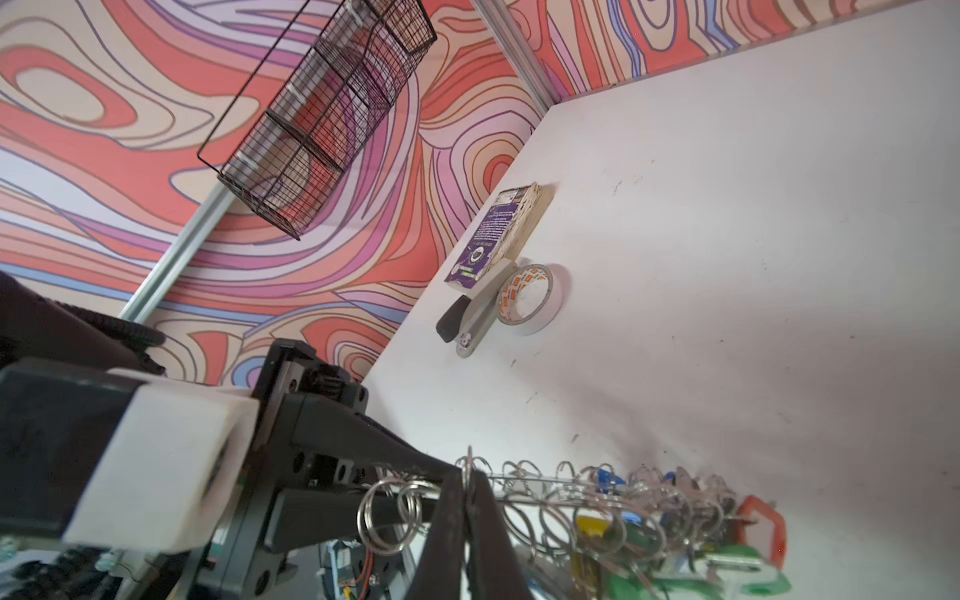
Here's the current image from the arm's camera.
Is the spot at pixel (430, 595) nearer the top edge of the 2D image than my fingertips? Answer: no
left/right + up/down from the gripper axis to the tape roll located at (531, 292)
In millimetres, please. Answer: right: 98; down: 106
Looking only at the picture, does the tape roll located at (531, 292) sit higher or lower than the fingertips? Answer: higher
